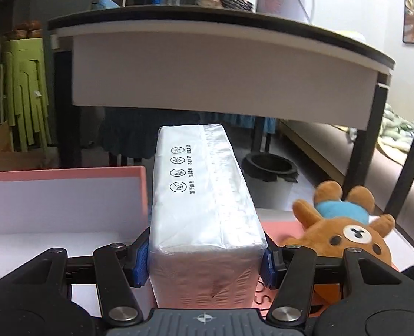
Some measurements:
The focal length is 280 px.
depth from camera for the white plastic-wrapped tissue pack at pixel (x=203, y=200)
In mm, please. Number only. 133
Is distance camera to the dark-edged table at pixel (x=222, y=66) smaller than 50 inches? yes
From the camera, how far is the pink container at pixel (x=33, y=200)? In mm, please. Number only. 336
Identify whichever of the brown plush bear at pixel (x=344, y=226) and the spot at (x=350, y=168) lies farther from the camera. spot at (x=350, y=168)
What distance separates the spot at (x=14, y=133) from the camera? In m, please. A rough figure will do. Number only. 1.40
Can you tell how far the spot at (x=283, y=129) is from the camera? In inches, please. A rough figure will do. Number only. 85
